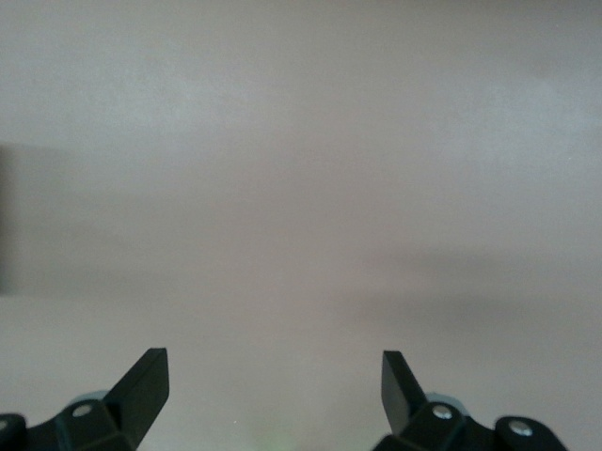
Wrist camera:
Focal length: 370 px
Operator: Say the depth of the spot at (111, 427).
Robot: about 0.105 m
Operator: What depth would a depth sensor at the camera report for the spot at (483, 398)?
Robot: about 0.629 m
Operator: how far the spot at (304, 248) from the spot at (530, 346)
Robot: about 0.418 m
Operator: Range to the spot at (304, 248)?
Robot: about 0.586 m
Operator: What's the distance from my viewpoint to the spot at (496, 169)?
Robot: about 0.558 m
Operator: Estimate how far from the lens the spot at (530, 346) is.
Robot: about 0.610 m
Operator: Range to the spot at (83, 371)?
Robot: about 0.633 m
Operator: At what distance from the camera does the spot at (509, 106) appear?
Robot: about 0.541 m
